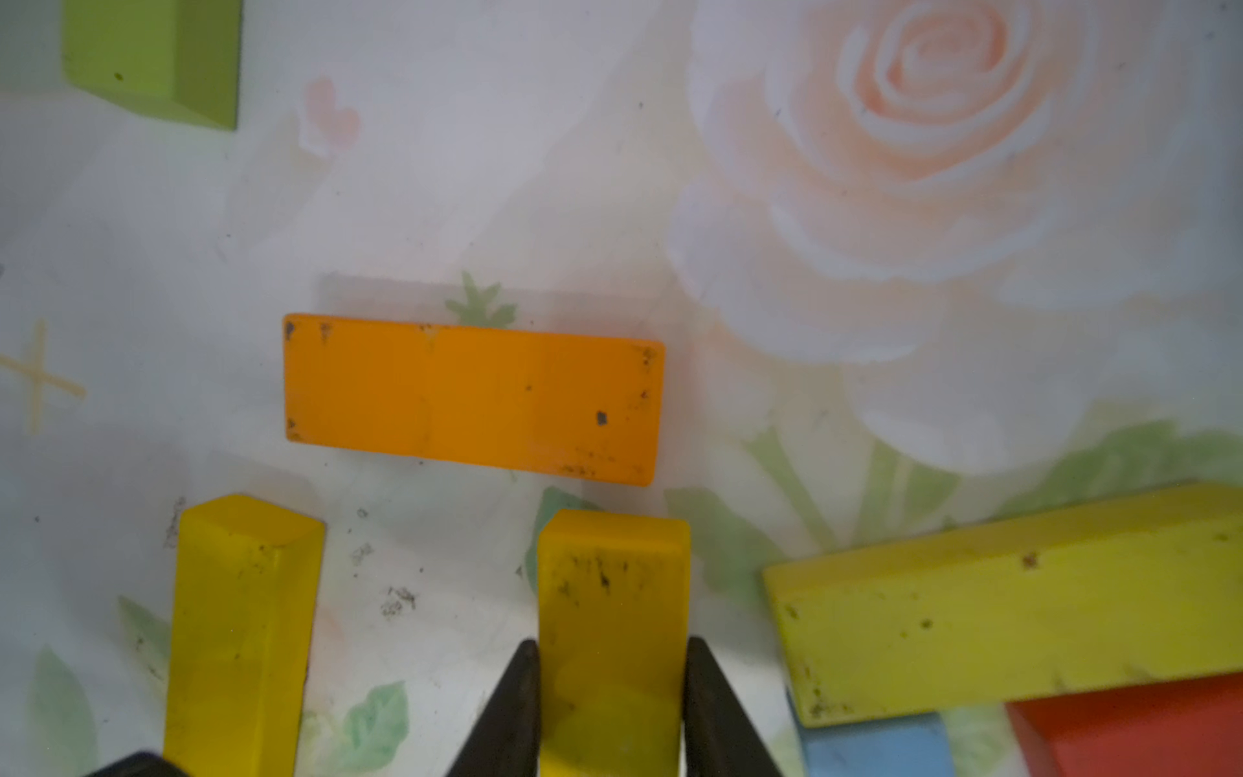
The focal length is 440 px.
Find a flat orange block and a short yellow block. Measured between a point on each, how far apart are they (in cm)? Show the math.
Flat orange block: at (472, 397), depth ≈ 9.5 cm
Short yellow block: at (612, 591), depth ≈ 8.3 cm
Difference across the image ≈ 4.6 cm
Depth difference = 9.5 − 8.3 = 1.2 cm
Total distance = √(difference across the image² + depth difference²) = √(4.6² + 1.2²) = 4.8 cm
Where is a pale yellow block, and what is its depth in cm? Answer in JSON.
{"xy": [1008, 591], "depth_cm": 8.4}
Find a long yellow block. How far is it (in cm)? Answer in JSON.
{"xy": [241, 626], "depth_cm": 11.1}
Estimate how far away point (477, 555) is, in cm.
11.5
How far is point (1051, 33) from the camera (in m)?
0.08
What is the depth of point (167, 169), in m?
0.11
